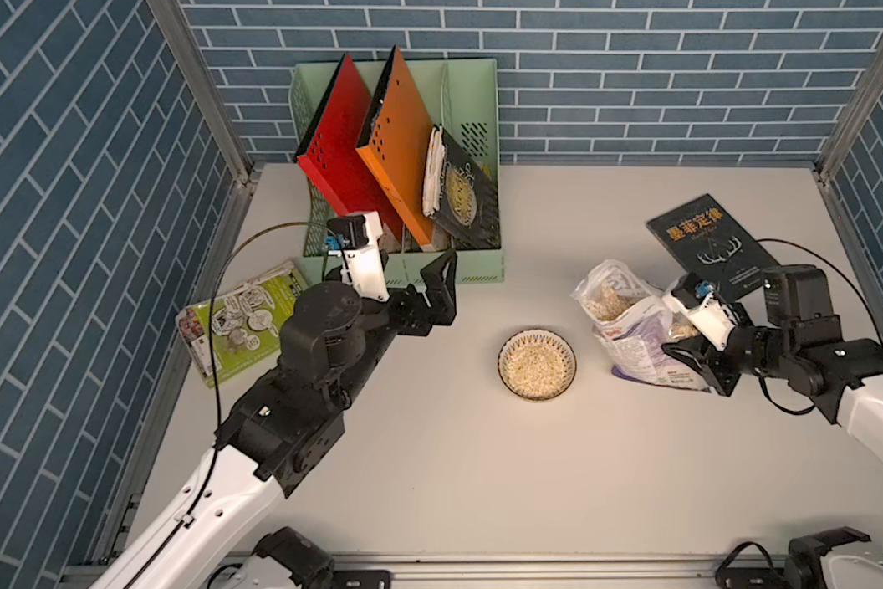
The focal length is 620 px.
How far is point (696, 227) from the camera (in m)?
1.124
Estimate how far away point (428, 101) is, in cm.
106.3
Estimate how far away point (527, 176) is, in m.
1.234
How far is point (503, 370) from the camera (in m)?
0.910
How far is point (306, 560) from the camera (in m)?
0.660
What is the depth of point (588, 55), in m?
1.067
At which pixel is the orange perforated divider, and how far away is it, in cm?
(398, 119), 90.2 cm
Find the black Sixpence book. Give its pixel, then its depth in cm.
(469, 213), 101.3 cm
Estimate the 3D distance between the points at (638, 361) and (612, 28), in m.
0.542
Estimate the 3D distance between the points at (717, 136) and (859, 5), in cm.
32.9
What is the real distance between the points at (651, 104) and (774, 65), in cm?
22.0
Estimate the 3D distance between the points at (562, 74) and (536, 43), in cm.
8.0
